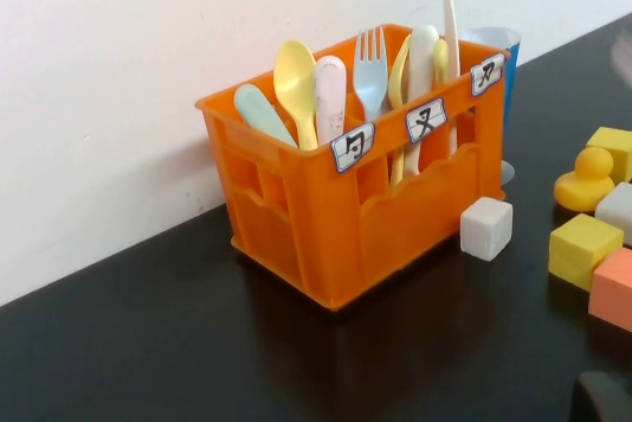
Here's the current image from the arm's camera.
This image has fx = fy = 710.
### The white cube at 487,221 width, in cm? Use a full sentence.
From the image, the width of the white cube at 487,221 is estimated at 3.9 cm.

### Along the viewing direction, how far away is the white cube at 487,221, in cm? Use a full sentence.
The white cube at 487,221 sits 53.6 cm from the camera.

